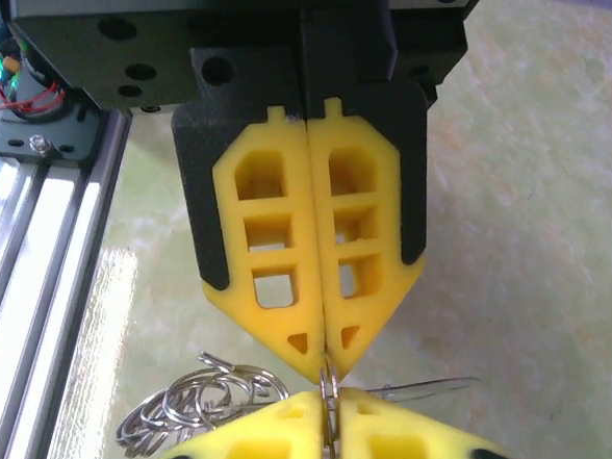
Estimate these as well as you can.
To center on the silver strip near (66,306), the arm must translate left.
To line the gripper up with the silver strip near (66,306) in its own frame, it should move 173 millimeters to the left and 74 millimeters down.
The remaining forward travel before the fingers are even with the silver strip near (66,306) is 159 millimeters.
